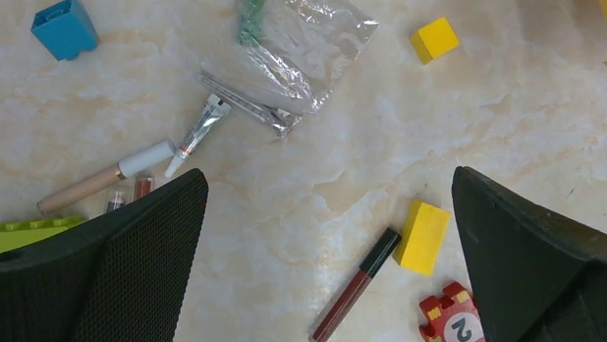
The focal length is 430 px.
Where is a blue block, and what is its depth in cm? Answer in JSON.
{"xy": [64, 28], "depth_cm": 30.4}
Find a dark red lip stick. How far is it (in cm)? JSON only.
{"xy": [355, 289], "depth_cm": 31.7}
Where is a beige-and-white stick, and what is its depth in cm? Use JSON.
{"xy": [108, 177], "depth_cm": 31.2}
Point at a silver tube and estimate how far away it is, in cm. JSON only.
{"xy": [201, 126], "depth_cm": 32.2}
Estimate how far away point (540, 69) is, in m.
0.352
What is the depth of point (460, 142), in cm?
34.3
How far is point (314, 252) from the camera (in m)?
0.329
